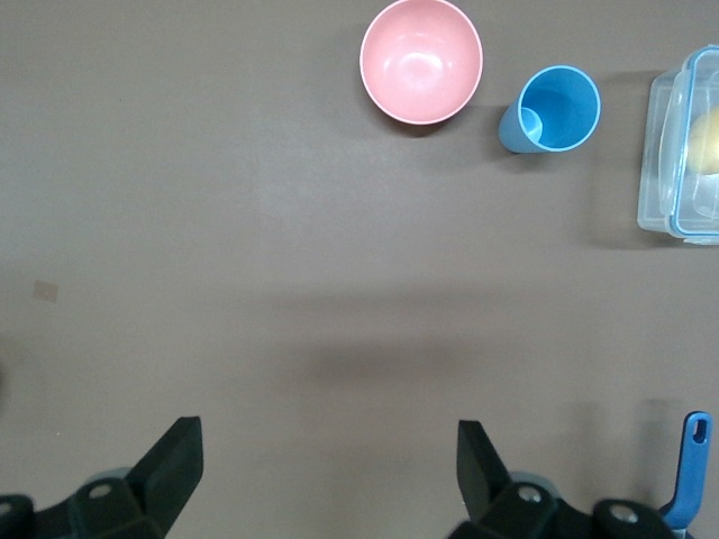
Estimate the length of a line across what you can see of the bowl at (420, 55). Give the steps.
True size ≈ 13.4 cm
Edge pixels: (360, 62), (482, 62)
Size in pixels = 482 − 360 = 122 px
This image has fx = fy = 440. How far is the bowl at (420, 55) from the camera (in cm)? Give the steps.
Depth = focal length × true size / size in pixels = 440 × 13.4 / 122 = 48.3 cm
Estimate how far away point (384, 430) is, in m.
0.578
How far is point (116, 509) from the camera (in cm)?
10.0
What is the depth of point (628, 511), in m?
0.094
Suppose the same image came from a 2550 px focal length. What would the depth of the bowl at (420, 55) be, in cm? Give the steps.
Depth = focal length × true size / size in pixels = 2550 × 13.4 / 122 = 280.1 cm
